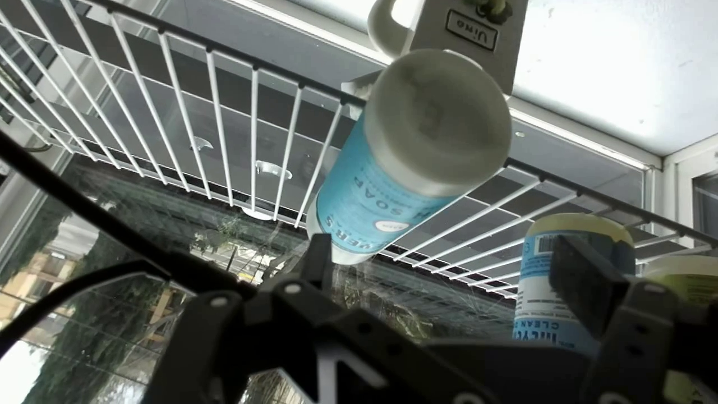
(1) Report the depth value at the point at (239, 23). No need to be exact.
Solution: Approx. 631 mm
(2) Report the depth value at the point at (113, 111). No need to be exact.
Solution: Approx. 332 mm
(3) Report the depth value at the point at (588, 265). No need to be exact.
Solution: Approx. 137 mm
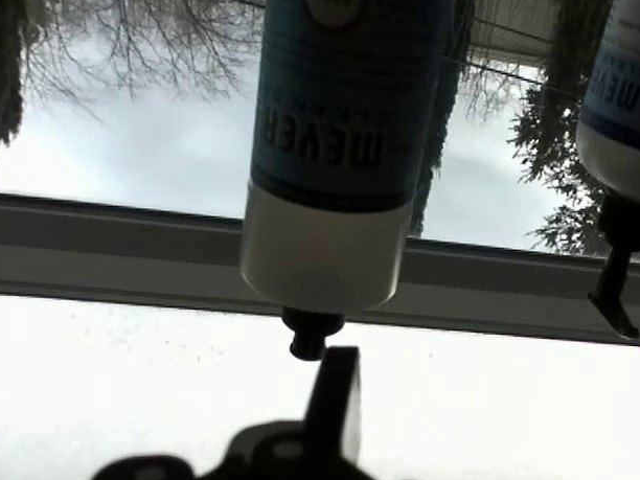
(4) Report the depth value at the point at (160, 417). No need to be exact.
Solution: Approx. 557 mm
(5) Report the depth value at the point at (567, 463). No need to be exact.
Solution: Approx. 557 mm
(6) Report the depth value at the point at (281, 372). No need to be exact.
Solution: Approx. 591 mm
